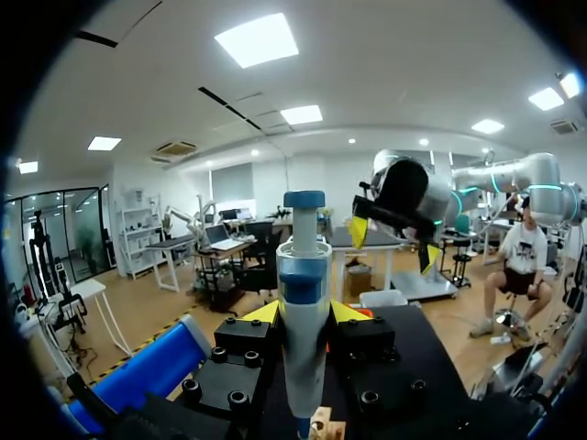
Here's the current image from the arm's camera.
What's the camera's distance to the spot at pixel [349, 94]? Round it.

214 centimetres.

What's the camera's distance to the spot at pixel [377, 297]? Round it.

171 centimetres.

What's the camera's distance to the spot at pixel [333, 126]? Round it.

337 centimetres.

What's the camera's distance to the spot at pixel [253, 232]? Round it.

390 centimetres.

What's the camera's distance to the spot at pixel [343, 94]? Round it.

216 centimetres.

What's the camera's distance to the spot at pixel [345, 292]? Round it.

237 centimetres.

